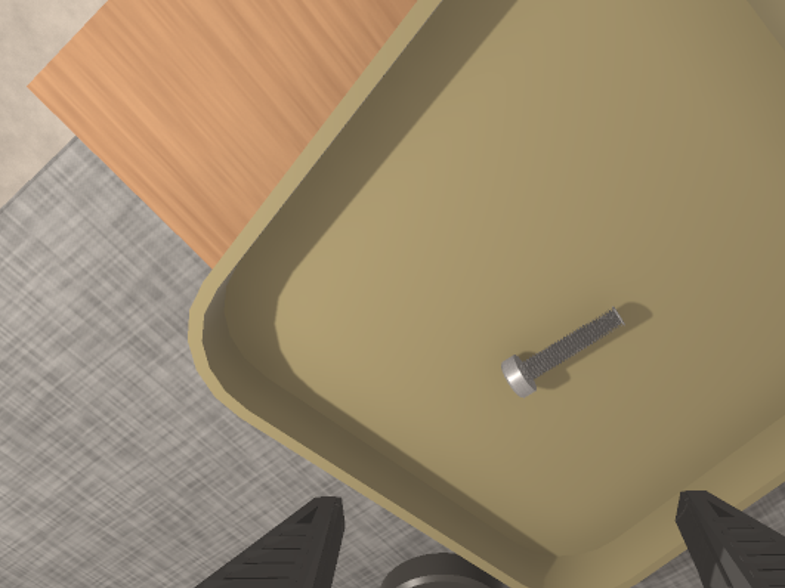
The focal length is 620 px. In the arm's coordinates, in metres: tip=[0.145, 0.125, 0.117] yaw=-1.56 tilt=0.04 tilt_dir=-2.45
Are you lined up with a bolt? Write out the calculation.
Bolt: pixel (555, 353)
Where the gripper would land: (471, 231)
Error right in the picture ≈ 0.043 m
Error up in the picture ≈ -0.063 m
Picture right, in the arm's axes = (cos(yaw), sin(yaw)) = (cos(-1.56), sin(-1.56)) = (0.011, -1.000)
Picture up, in the arm's axes = (-sin(yaw), cos(yaw)) = (1.000, 0.011)
Move = error right × picture right + error up × picture up = 0.043 × (0.011, -1.000) + (-0.063) × (1.000, 0.011) = (-0.063, -0.044) m
New position = tip + move = (0.145, 0.125) + (-0.063, -0.044) = (0.082, 0.081) m
Length of the move = √((-0.063)² + (-0.044)²) = 0.077 m
Lined up (within 0.02 m)? 0.077 ≥ 0.02, so no
